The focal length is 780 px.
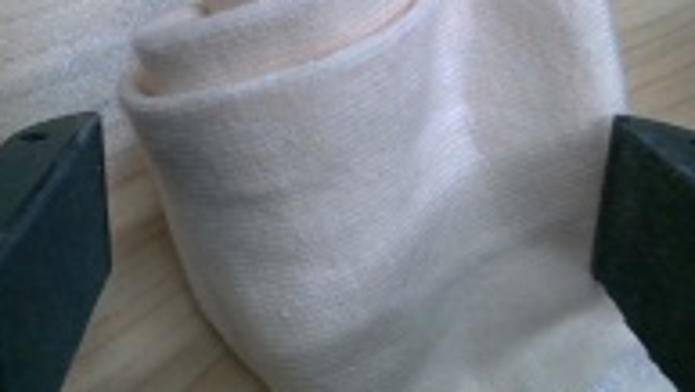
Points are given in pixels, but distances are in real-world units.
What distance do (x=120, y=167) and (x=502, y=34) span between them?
0.198 feet

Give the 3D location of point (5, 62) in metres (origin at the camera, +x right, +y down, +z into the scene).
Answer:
(-0.053, -0.021, 0.116)

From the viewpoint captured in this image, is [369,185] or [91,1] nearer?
[369,185]

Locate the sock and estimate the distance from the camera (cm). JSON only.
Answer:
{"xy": [379, 160], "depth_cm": 8.9}

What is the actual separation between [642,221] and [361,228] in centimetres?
3.2

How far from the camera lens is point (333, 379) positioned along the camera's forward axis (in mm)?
89

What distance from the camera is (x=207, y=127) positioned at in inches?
3.17

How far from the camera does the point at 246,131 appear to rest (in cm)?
8.1

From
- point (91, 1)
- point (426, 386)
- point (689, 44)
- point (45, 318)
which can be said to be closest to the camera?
point (45, 318)

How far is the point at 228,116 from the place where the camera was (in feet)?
0.263

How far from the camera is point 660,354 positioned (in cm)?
9.1

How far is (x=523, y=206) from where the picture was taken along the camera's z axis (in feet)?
0.332

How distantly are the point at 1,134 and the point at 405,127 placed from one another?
6.2 centimetres

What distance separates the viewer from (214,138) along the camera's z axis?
0.081 metres

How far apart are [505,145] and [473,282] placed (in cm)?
1.7

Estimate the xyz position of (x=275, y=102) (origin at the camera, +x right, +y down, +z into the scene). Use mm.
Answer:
(-8, -10, 81)

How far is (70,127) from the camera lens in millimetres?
87

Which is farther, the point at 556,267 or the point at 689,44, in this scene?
the point at 689,44
